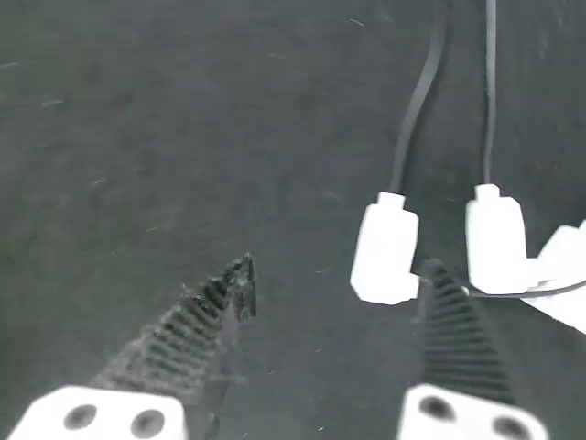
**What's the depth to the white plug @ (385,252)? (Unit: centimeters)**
Roughly 22 centimeters.

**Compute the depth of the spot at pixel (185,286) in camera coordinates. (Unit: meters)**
0.24 meters from the camera.

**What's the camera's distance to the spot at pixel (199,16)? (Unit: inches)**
9 inches from the camera.

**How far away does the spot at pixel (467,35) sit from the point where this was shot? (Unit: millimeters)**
Somewhere near 227 millimeters.

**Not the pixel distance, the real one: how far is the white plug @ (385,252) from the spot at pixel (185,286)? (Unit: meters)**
Around 0.11 meters, point to point.

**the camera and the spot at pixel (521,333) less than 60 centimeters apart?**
yes

